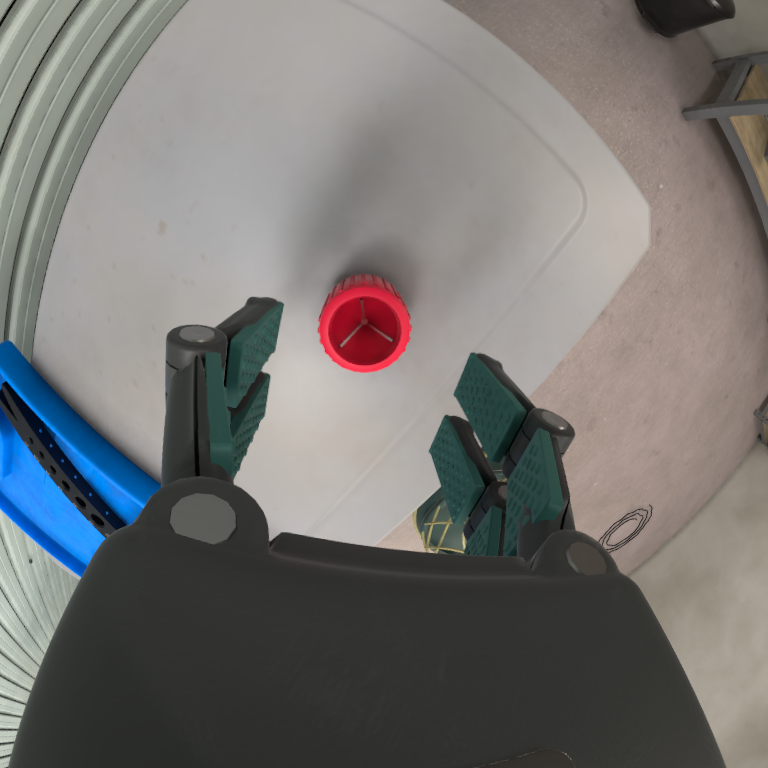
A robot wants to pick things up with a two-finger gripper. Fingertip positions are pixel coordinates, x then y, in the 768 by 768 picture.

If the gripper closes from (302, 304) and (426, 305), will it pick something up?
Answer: Yes

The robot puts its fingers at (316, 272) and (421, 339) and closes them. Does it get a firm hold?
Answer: Yes

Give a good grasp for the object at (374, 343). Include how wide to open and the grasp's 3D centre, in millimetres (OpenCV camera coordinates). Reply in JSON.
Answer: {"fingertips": [[307, 320], [422, 312]], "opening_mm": 74, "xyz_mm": [-12, -43, 220]}

